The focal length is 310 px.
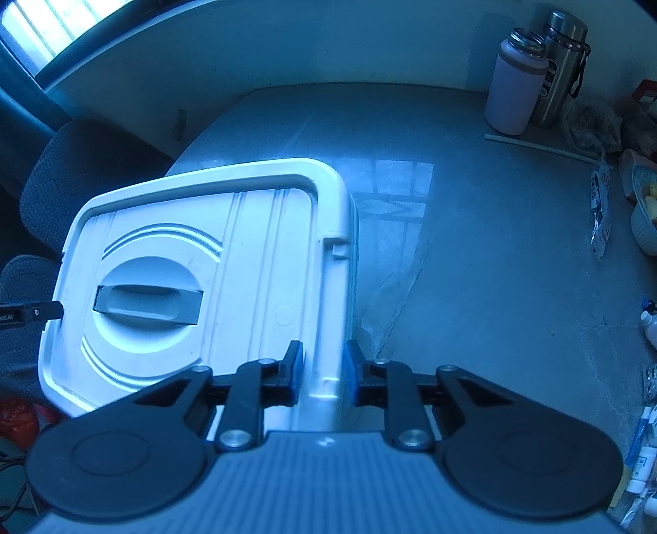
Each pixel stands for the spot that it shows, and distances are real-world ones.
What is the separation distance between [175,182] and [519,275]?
1.253 feet

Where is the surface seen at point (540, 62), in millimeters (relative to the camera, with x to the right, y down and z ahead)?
(281, -287, 251)

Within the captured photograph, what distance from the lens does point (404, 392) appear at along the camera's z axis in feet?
0.252

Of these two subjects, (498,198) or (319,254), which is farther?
(498,198)

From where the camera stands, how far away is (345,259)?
0.577 feet

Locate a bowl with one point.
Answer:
(645,214)

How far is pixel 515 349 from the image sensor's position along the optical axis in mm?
298

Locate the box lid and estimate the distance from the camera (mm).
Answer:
(197, 263), 196 mm

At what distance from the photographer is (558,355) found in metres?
0.283

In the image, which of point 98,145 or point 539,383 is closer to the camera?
point 539,383

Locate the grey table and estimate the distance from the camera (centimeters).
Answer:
(472,255), 34.3 centimeters

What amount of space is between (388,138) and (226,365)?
1.298 feet

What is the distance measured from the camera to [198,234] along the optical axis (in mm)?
204

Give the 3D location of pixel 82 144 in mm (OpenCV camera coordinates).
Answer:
(-645, -352, 547)

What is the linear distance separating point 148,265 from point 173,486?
20.3cm

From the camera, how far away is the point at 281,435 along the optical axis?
5.8cm

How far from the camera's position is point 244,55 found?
429mm

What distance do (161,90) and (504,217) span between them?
68.4 centimetres

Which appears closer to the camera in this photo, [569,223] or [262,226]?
[262,226]

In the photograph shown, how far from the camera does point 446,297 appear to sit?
333mm
